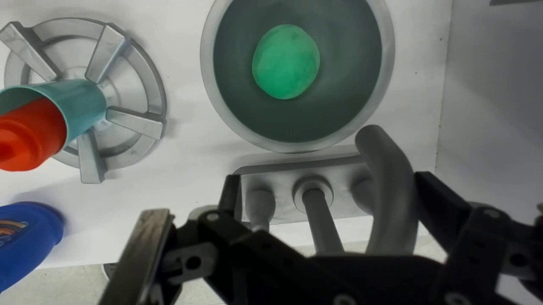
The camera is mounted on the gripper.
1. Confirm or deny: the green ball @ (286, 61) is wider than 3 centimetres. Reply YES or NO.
YES.
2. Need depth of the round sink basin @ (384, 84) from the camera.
27.5 centimetres.
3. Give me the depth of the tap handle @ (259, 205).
29.3 centimetres.
